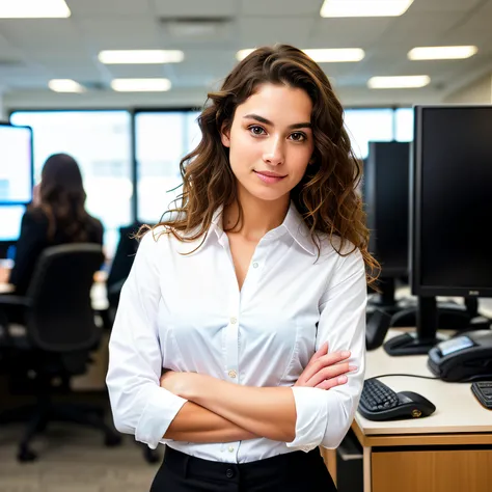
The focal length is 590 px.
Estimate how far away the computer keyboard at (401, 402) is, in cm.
117.6
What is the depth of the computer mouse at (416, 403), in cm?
117.8
